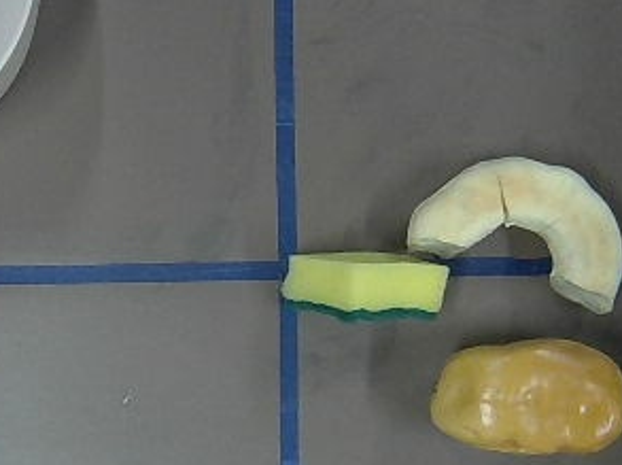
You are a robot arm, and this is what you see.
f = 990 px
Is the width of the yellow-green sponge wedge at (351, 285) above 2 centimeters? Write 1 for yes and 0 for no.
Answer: 1
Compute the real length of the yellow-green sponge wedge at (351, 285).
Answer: 3.2 inches.
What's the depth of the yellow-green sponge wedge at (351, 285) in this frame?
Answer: 18.6 inches.
